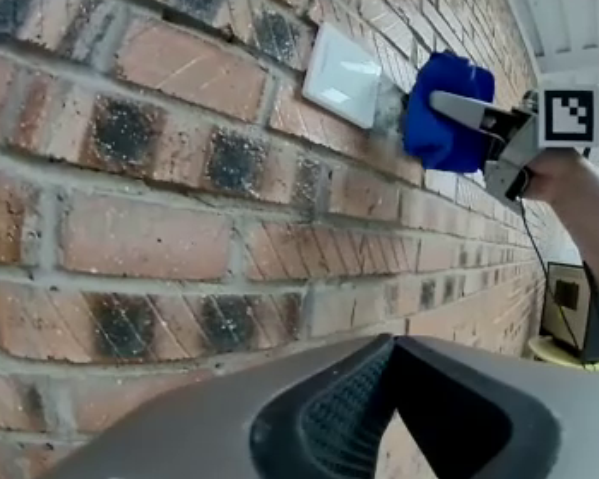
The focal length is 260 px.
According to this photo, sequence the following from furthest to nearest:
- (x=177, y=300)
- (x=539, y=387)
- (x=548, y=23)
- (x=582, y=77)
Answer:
(x=582, y=77), (x=548, y=23), (x=177, y=300), (x=539, y=387)

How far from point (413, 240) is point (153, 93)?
32.5 centimetres

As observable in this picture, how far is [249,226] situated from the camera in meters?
0.209

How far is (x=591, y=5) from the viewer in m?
0.510

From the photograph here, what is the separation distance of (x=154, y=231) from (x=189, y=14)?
0.156 metres

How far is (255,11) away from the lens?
0.587 ft

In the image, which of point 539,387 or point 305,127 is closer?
point 539,387

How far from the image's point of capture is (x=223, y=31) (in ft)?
0.560

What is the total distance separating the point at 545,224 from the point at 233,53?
1969 mm

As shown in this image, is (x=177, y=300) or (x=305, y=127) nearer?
(x=177, y=300)

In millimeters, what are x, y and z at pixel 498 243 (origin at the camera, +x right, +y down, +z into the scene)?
(543, 25, 574)

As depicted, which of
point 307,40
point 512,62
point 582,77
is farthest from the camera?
point 582,77

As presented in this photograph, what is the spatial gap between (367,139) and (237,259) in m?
0.183

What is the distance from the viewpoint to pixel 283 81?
205 millimetres

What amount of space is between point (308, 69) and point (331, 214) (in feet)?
0.458

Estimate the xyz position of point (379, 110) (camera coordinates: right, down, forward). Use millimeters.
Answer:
(87, -153, 270)

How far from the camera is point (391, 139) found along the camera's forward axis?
28.6cm

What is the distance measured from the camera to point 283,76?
0.669ft

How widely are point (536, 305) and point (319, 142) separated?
6.017 feet

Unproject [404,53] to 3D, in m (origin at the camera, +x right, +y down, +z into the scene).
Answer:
(0.132, -0.262, 0.285)

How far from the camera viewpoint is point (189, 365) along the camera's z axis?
0.193 m

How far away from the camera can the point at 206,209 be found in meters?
0.190
